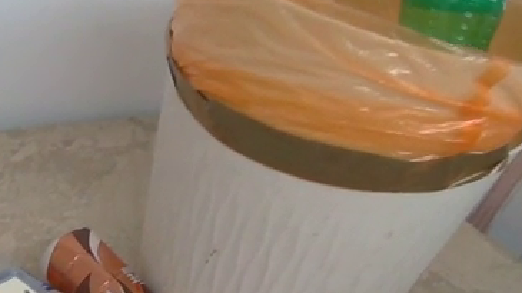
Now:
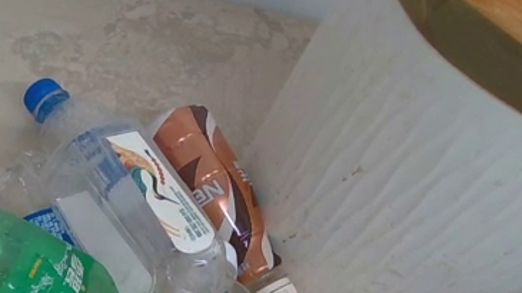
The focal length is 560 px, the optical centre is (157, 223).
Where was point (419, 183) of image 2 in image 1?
[260, 249]
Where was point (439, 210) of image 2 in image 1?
[285, 266]
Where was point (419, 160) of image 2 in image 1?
[252, 232]
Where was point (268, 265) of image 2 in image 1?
out of view
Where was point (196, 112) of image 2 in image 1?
[78, 235]
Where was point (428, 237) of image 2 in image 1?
[287, 290]
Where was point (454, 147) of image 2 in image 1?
[271, 216]
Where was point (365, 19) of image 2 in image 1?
[176, 131]
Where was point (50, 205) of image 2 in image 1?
out of view
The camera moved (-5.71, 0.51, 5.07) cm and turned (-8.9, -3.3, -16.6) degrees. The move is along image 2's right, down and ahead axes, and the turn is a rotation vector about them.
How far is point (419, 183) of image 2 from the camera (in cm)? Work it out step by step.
Same point in image 1: (260, 249)
Lens distortion: small
Corrected for the turn = (260, 249) rotated by (8.9, 3.3, 16.6) degrees = (294, 196)
Disparity in x = 294 - 419 = -125 px
Pixels from centre = 294 - 157 = 137 px
Depth = (focal length * move right - pixels from centre * move ahead) / disparity = (560 * (-5.71) - 137 * 5.07) / (-125) = (-3197.6 - 694.59) / (-125) = -3892.19 / (-125) = 31.1 cm
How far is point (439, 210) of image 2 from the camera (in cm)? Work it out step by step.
Same point in image 1: (285, 266)
Lens distortion: small
Corrected for the turn = (285, 266) rotated by (8.9, 3.3, 16.6) degrees = (313, 220)
Disparity in x = 313 - 439 = -126 px
Pixels from centre = 313 - 157 = 156 px
Depth = (focal length * move right - pixels from centre * move ahead) / disparity = (560 * (-5.71) - 156 * 5.07) / (-126) = (-3197.6 - 790.92) / (-126) = -3988.52 / (-126) = 31.7 cm
